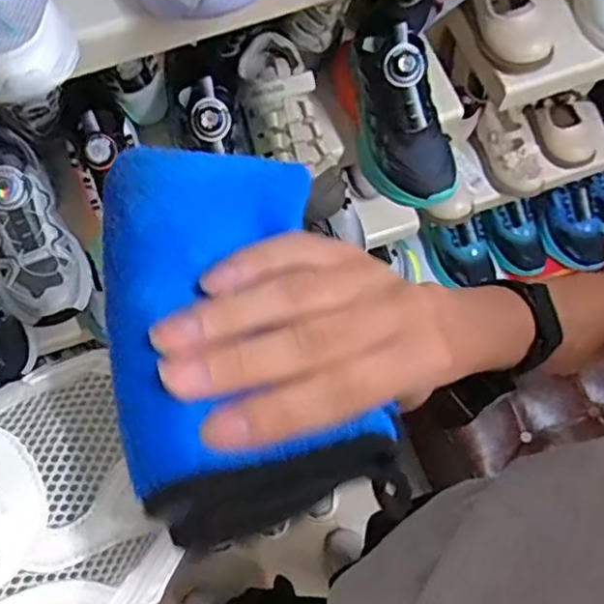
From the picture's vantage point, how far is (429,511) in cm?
59.3

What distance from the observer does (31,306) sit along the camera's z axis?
67.7cm

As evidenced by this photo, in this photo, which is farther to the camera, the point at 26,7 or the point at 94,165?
the point at 94,165

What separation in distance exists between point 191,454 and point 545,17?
827 millimetres

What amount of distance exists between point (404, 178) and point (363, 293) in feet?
1.76

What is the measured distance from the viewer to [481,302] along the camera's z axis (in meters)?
0.37

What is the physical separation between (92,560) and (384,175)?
2.072 feet

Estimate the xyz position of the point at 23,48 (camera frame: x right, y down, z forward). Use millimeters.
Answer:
(-198, -178, 444)

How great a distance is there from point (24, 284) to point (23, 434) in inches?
20.39

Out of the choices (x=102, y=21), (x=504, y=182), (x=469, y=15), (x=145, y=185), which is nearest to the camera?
(x=145, y=185)

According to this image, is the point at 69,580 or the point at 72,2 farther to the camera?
the point at 72,2

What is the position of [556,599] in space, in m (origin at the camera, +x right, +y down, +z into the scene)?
(0.137, 0.162, 0.338)

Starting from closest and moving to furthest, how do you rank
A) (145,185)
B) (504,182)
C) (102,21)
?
(145,185) < (102,21) < (504,182)

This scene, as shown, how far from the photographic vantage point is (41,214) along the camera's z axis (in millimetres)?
685

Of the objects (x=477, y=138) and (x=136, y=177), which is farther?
(x=477, y=138)

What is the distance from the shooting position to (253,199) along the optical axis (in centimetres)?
25.2

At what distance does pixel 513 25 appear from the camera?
0.83 metres

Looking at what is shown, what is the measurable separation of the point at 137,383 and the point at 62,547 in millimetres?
65

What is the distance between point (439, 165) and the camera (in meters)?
0.74

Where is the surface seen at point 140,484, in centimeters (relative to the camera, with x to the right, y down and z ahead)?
(-5.1, 5.8, 18.9)

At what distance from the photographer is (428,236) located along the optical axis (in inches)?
48.57

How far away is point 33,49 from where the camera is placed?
17.65 inches

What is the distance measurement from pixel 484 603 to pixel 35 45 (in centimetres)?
48.8
